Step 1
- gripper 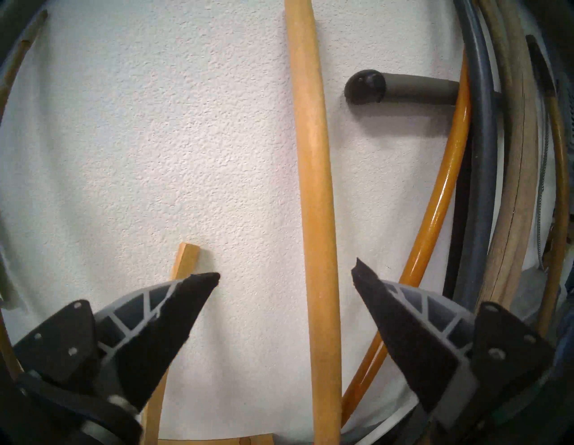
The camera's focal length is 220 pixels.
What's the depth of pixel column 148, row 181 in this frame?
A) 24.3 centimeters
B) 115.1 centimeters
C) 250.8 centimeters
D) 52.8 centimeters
A)
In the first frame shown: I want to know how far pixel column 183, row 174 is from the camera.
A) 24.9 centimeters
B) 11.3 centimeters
A)
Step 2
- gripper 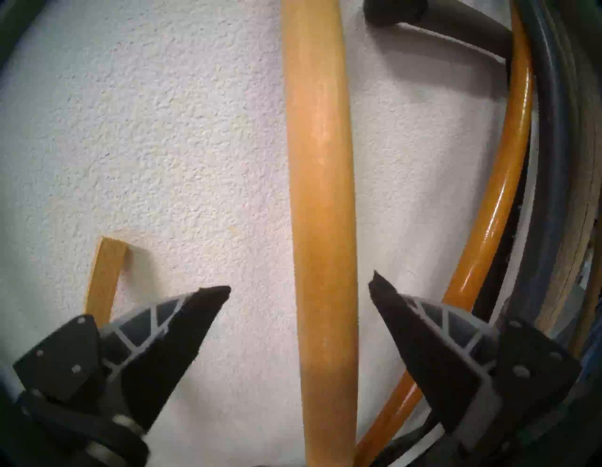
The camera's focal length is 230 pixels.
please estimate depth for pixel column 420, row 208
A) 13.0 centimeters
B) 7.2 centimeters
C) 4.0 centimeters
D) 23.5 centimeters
D)
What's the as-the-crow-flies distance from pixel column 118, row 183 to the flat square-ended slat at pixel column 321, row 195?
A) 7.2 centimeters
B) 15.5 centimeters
B)
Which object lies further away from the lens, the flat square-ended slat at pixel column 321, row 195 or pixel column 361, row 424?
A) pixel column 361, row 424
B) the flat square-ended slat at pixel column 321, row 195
A)
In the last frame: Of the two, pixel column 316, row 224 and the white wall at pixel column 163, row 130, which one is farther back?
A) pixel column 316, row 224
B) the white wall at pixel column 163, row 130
B)
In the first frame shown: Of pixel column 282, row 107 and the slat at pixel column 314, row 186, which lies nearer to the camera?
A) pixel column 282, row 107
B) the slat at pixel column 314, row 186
B)
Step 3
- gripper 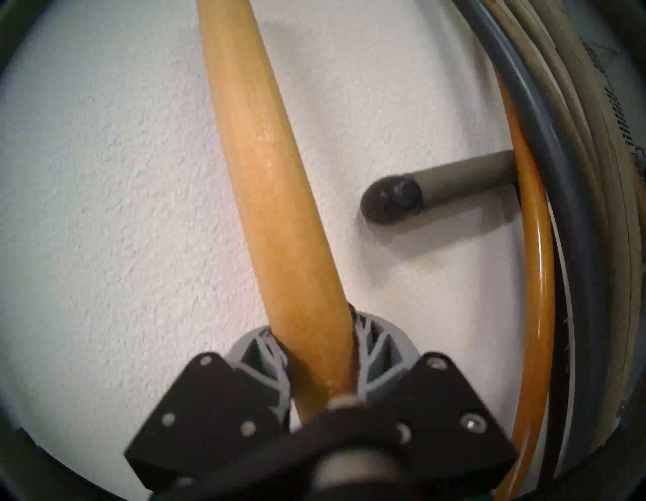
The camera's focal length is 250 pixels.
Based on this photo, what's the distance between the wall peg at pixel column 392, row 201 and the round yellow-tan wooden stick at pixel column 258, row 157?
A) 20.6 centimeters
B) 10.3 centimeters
B)
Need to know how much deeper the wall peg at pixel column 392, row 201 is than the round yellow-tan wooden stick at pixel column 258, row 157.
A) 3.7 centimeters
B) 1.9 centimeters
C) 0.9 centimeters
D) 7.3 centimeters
D)
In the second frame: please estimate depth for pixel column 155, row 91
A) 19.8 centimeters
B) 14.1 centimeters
B)
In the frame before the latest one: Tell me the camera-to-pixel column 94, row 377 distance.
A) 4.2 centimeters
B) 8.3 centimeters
A)
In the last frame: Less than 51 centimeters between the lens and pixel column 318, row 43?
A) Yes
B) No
A)
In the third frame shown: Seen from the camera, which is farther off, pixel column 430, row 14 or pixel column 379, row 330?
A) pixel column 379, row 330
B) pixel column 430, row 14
B)
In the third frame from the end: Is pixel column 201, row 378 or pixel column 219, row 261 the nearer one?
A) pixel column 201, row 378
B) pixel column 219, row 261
B)
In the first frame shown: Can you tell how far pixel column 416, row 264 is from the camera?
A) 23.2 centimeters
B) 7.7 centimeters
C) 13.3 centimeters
A)
